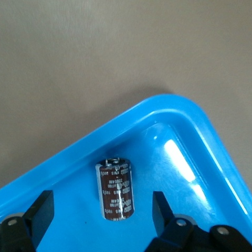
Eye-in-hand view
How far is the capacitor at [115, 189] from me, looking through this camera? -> 16.4cm.
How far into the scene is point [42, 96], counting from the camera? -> 18.4cm.
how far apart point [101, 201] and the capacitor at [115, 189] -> 1.9cm.
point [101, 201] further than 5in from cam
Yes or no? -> Yes.
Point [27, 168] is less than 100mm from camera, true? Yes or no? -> No.
